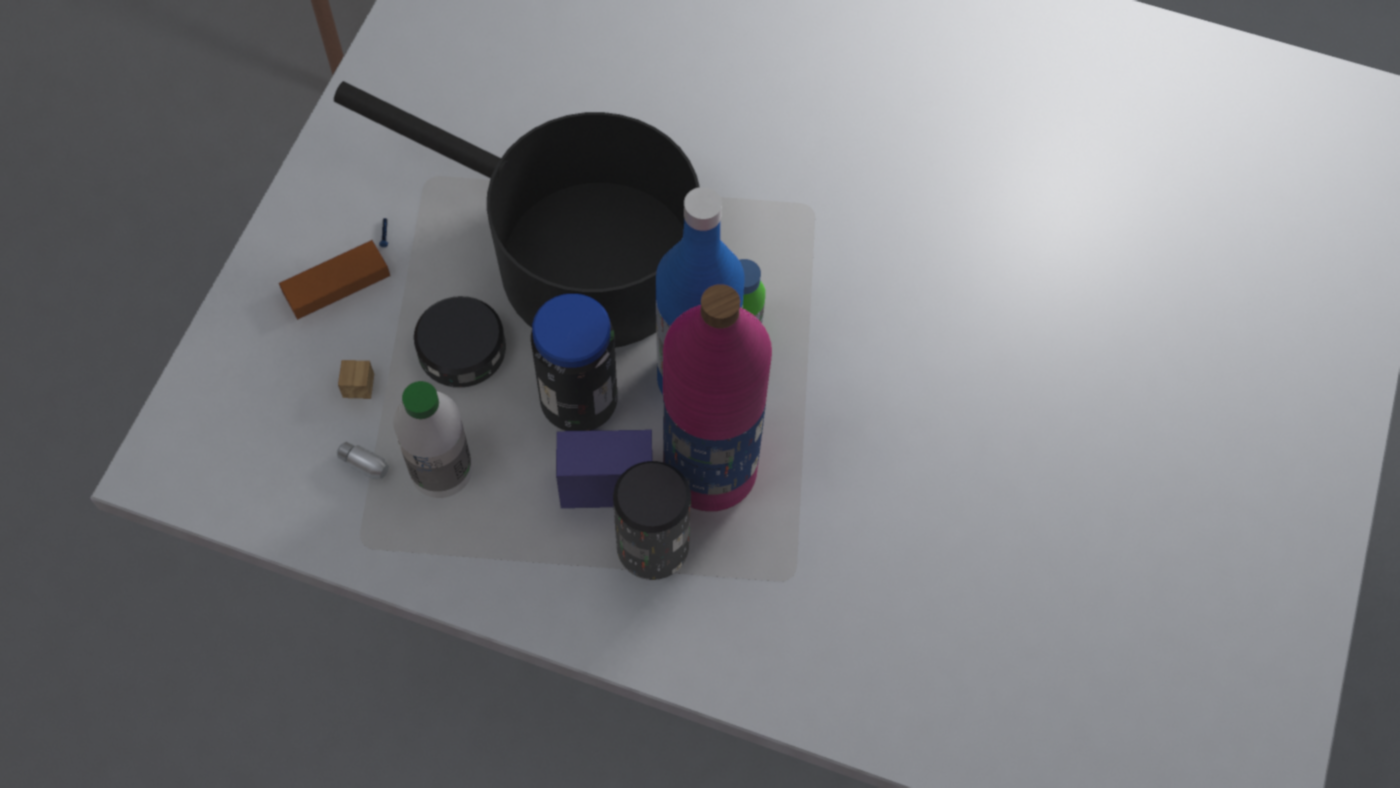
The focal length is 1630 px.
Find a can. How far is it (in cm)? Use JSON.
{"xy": [460, 341], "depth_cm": 153.5}
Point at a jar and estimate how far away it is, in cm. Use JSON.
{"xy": [575, 362], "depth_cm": 140.8}
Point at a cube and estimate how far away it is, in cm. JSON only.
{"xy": [356, 379], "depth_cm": 152.4}
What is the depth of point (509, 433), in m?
1.531
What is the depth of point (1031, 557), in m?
1.486
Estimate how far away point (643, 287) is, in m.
1.486
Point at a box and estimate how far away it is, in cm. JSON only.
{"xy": [596, 464], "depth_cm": 143.7}
